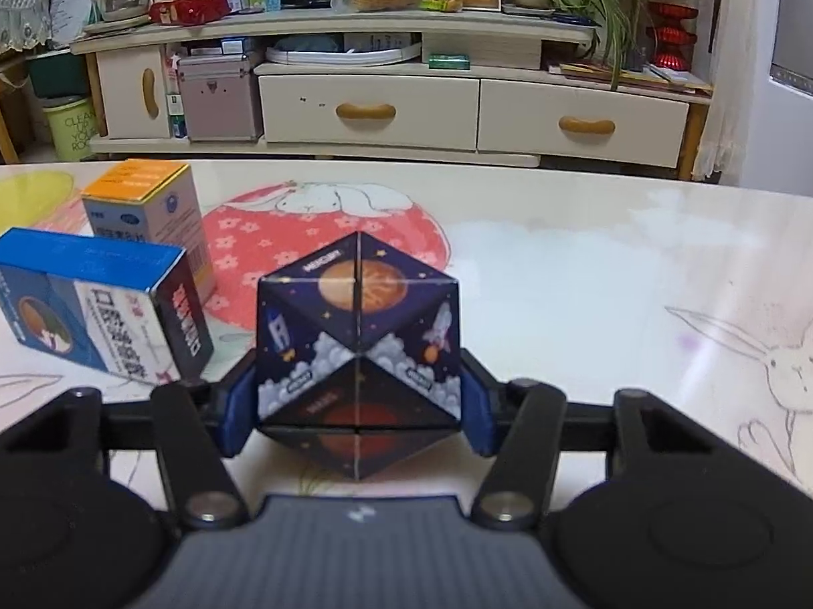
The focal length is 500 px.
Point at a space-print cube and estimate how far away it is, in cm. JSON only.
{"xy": [357, 363], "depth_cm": 10.5}
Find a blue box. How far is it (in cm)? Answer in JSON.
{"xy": [96, 303], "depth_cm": 15.0}
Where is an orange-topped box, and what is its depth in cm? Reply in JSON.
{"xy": [150, 209], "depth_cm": 16.5}
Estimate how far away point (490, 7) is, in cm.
106.3
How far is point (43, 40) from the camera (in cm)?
126.0
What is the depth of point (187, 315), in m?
0.16
